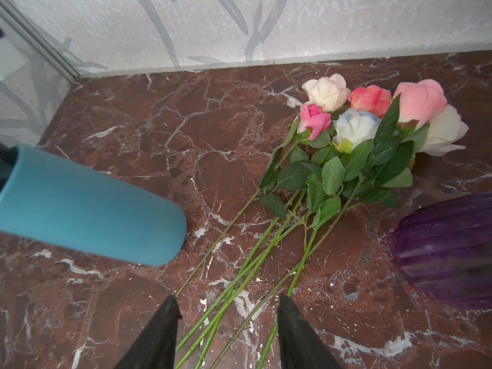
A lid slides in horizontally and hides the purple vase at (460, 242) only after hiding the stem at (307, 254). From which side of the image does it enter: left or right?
left

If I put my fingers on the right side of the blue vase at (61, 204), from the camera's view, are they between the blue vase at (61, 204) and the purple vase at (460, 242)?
yes

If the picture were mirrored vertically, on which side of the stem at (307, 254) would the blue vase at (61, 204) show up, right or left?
left

